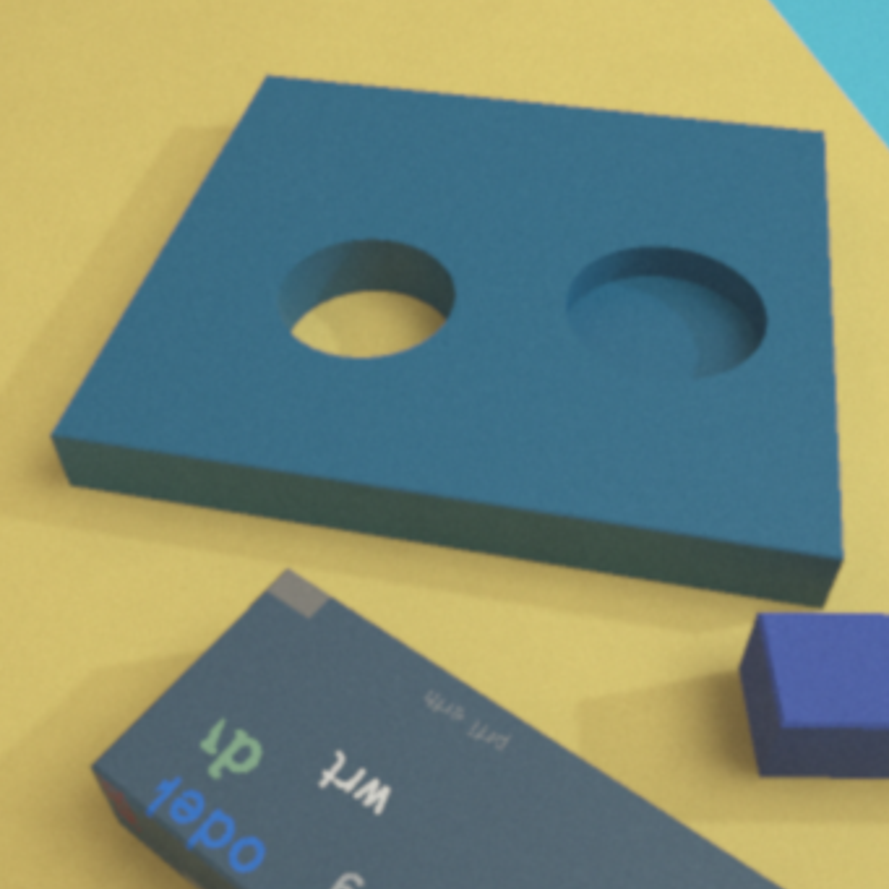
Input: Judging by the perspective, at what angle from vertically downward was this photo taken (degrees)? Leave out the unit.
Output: 41
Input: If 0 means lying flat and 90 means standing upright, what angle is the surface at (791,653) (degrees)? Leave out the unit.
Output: 0
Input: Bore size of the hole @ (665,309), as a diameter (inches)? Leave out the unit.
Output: 2
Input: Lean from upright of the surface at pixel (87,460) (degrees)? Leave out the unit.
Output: 0
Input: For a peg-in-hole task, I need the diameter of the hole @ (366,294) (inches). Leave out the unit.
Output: 2
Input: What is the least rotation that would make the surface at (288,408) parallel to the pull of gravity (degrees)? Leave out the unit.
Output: 90
